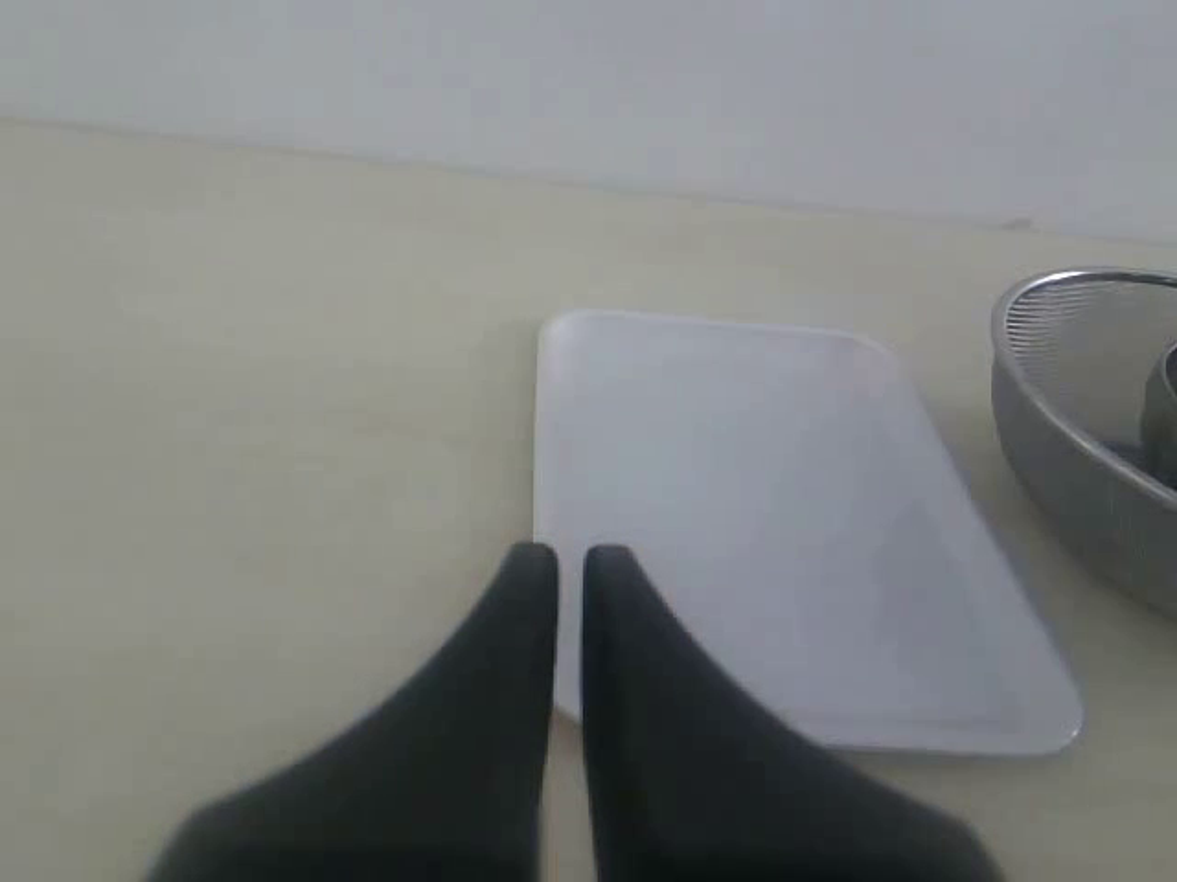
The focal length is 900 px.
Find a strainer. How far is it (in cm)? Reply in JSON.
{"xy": [1080, 335], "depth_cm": 45.8}
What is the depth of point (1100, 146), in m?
0.657
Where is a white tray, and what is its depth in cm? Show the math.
Location: (769, 467)
Endpoints: (536, 512), (1001, 553)
Apparent size = sqrt((1001 - 536)^2 + (553 - 512)^2) = 467 px
True size ≈ 19.7 cm
Depth = focal length * true size / apparent size = 900 * 19.7 / 467 = 38.0 cm
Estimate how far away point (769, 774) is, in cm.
6.4
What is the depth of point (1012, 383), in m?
0.349
